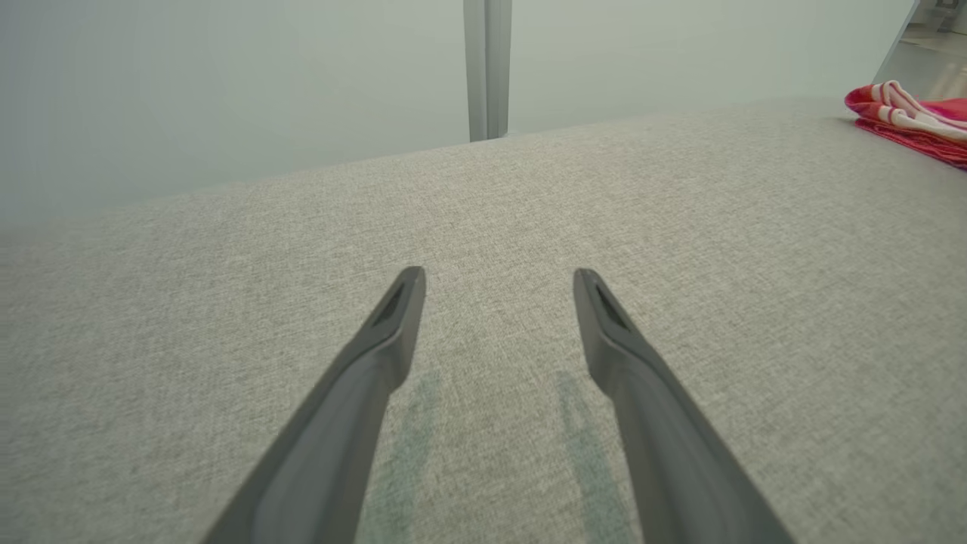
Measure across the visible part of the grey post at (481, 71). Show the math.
Real size ~ 7.1 cm
Opposite edges: (466, 71), (509, 71)
Size in pixels = 509 - 466 = 43 px
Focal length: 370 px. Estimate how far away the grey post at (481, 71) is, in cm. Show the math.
Distance from the camera = focal length * real size / size in pixels = 370 * 7.1 / 43 = 61.1 cm
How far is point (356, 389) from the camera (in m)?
0.069
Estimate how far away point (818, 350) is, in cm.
13.6
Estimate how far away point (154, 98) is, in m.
0.442
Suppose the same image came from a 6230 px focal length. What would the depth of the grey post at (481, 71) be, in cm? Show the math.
Distance from the camera = focal length * real size / size in pixels = 6230 * 7.1 / 43 = 1028.7 cm
